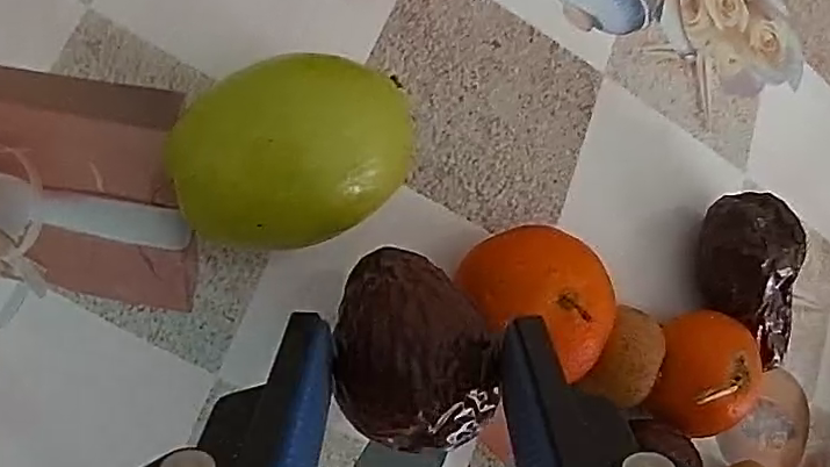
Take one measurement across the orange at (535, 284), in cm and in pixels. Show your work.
Actual size ≈ 3.6 cm
Opposite edges: (477, 245), (609, 334)
Apparent size = sqrt((609 - 477)^2 + (334 - 245)^2) = 159 px
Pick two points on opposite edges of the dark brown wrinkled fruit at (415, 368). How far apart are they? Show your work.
Actual size ≈ 3.4 cm
Opposite edges: (410, 450), (424, 258)
Apparent size = sqrt((424 - 410)^2 + (450 - 258)^2) = 193 px
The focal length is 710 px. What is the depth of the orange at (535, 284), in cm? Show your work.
Depth = focal length * actual size / apparent size = 710 * 3.6 / 159 = 16.1 cm
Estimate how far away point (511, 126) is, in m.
0.189
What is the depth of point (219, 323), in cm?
14.9
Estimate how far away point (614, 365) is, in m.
0.164
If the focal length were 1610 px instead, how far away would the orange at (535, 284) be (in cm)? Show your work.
Depth = focal length * actual size / apparent size = 1610 * 3.6 / 159 = 36.5 cm
